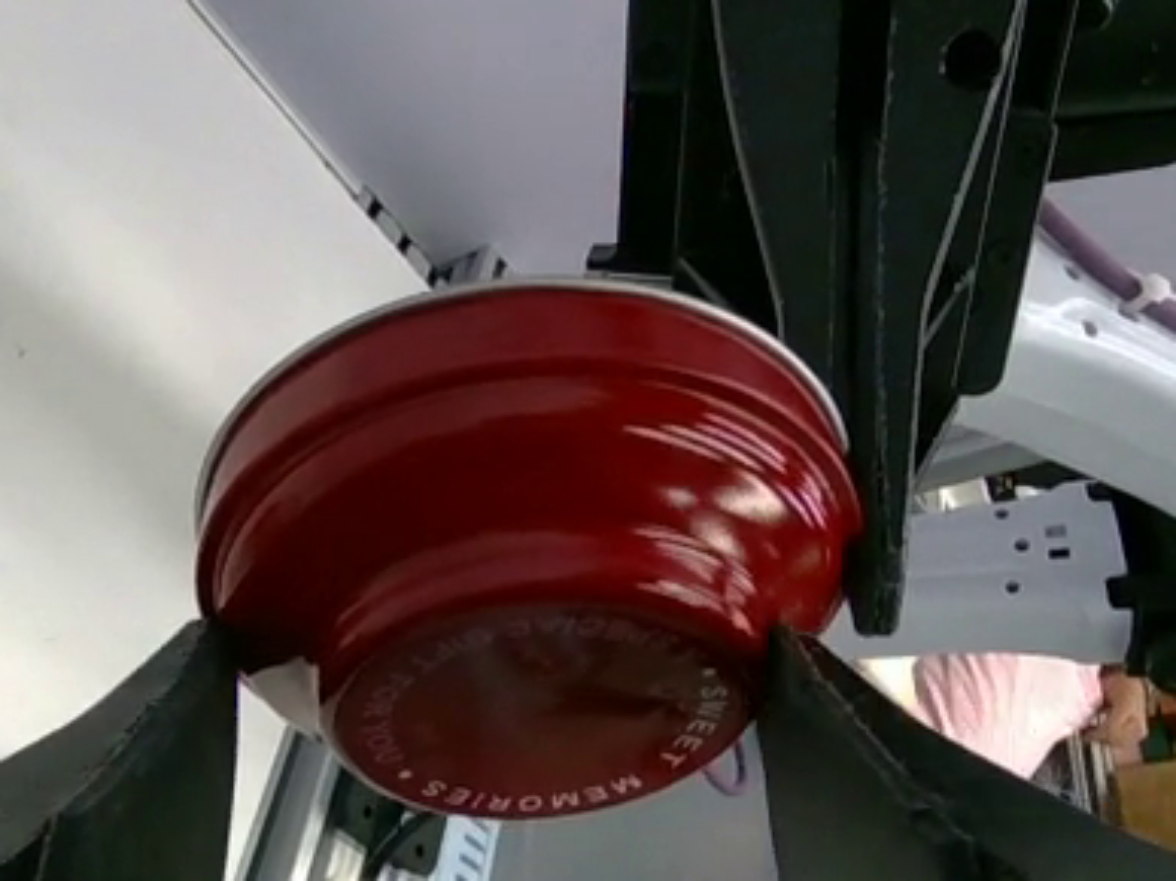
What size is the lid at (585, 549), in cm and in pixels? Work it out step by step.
Physical span ~ 7.6 cm
Endpoints: (199, 549), (846, 549)
Apparent span = 846 - 199 = 647 px
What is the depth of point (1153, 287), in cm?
36.2
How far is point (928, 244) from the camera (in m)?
0.159
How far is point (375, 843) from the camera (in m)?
0.554
